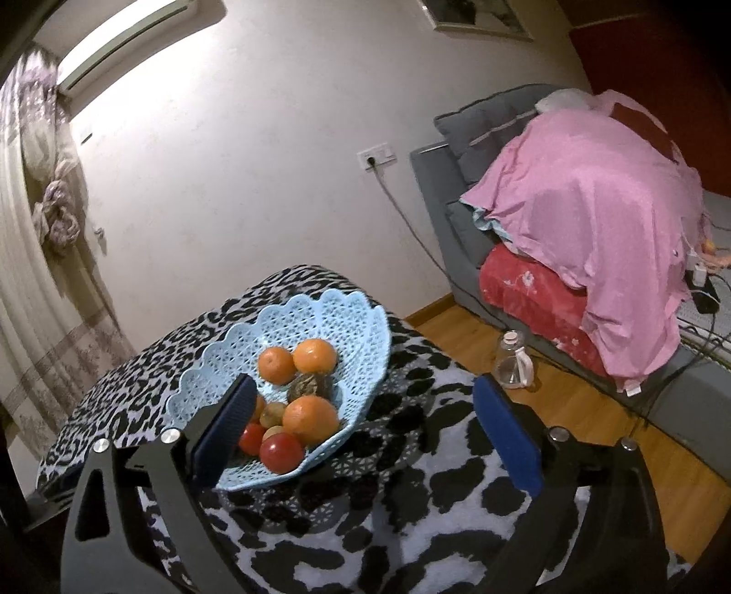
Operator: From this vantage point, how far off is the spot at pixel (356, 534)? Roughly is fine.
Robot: Approx. 12 centimeters.
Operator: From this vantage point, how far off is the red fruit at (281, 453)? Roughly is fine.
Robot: Approx. 15 centimeters.
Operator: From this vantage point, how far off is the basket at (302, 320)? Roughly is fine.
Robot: Approx. 30 centimeters.
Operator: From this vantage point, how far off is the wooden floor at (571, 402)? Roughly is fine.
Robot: Approx. 73 centimeters.
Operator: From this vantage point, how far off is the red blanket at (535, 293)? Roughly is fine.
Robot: Approx. 87 centimeters.
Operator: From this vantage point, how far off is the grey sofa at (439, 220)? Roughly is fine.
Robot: Approx. 130 centimeters.
